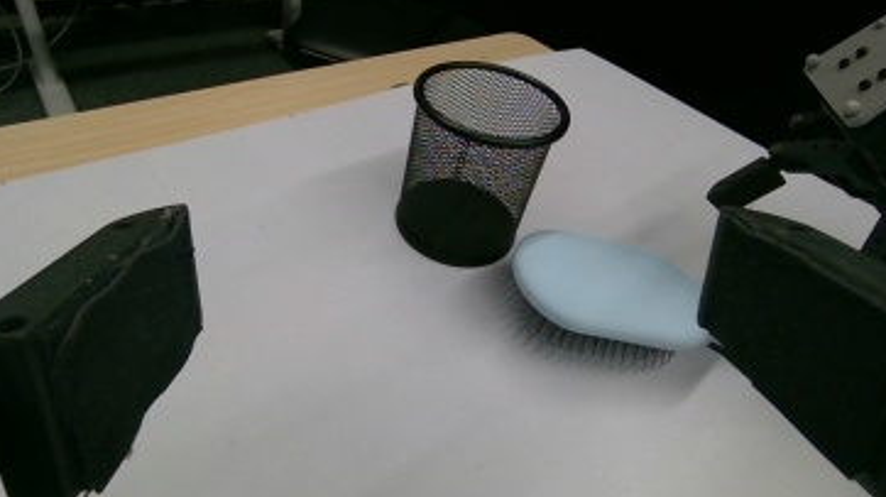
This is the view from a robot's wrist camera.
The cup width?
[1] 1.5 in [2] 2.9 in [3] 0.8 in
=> [2] 2.9 in
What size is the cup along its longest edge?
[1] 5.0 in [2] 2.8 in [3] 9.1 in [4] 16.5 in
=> [1] 5.0 in
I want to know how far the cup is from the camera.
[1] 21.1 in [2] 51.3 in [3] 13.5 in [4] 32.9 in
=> [3] 13.5 in
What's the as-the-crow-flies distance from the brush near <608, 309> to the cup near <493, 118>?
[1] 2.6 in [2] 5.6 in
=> [2] 5.6 in
